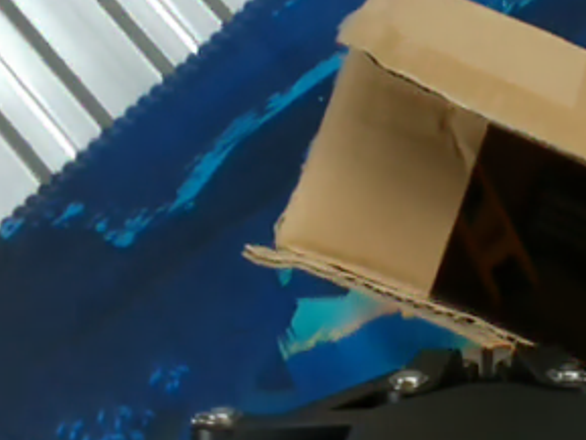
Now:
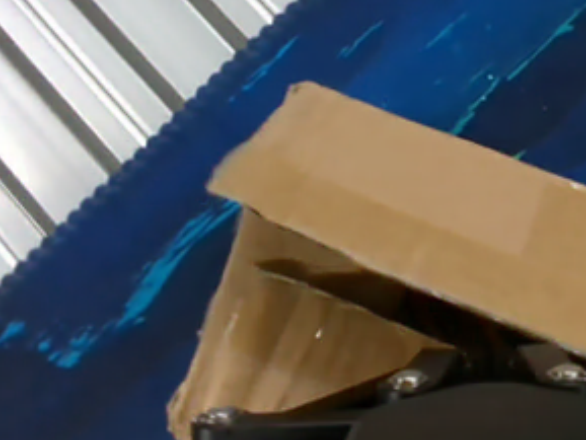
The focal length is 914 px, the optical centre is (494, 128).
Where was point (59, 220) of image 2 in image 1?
[117, 114]
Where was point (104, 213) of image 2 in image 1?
[158, 110]
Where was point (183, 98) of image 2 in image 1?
[231, 11]
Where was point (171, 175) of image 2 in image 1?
[220, 78]
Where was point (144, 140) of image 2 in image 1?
[196, 47]
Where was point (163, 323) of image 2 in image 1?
[210, 207]
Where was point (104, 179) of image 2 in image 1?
[158, 80]
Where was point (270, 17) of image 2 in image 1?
out of view
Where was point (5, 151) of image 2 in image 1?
[65, 50]
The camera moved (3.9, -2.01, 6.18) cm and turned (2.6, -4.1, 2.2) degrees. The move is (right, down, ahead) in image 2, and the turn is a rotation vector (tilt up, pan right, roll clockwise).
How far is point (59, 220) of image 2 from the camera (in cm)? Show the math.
Same point in image 1: (117, 114)
Lens distortion: small
Corrected for the turn = (117, 114) rotated by (-2.6, 4.1, -2.2) degrees = (192, 168)
Shift in x = 192 - 59 = 133 px
Pixels from centre = 192 - 494 = -302 px
Depth = (focal length × move right - pixels from centre × move ahead) / shift = (914 × 3.9 - (-302) × 6.18) / 133 = (3564.6 - (-1866.36)) / 133 = 5430.96 / 133 = 40.8 cm
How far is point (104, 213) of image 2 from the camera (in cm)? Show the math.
Same point in image 1: (158, 110)
Lens distortion: small
Corrected for the turn = (158, 110) rotated by (-2.6, 4.1, -2.2) degrees = (231, 163)
Shift in x = 231 - 104 = 127 px
Pixels from centre = 231 - 494 = -263 px
Depth = (focal length × move right - pixels from centre × move ahead) / shift = (914 × 3.9 - (-263) × 6.18) / 127 = (3564.6 - (-1625.34)) / 127 = 5189.94 / 127 = 40.9 cm
